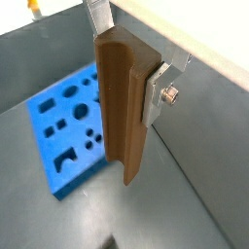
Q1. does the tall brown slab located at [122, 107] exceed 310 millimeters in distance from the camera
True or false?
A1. False

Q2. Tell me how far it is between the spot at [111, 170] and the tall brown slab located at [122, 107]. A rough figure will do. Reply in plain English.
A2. 256 millimeters or so.

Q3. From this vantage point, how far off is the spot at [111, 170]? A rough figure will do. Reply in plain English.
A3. 396 millimeters from the camera.

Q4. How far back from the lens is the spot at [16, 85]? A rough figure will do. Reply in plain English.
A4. Maybe 459 millimeters.

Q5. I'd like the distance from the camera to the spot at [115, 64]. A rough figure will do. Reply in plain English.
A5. 136 millimeters, roughly.

